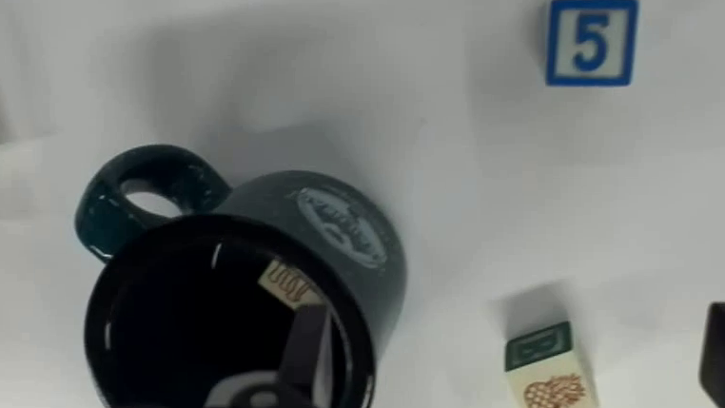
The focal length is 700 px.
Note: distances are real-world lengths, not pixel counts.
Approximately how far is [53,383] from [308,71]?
0.222m

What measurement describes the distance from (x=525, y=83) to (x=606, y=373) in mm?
134

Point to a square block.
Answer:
[289,283]

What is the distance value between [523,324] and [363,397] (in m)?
0.108

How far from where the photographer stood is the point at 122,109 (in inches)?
12.70

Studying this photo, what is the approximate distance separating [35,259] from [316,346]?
0.269m

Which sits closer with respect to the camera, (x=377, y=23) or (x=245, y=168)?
(x=377, y=23)

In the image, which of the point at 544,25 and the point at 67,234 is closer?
the point at 544,25

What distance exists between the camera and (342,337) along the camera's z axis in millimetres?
225

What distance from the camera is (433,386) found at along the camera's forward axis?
0.327 metres

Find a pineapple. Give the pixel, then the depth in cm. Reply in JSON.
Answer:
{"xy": [552, 394], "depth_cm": 28.0}

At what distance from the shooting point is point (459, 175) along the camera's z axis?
29.7 cm

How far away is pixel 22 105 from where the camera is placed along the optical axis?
333 mm

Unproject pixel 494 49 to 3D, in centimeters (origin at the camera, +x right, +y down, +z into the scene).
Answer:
(5.3, -6.1, 28.0)

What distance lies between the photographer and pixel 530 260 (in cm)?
30.0

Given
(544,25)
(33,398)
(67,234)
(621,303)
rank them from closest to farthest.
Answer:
(544,25) < (621,303) < (67,234) < (33,398)

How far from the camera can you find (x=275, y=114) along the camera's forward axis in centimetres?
30.7

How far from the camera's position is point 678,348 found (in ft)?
0.969

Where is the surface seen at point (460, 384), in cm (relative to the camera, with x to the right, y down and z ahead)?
(4.6, 8.5, 32.3)
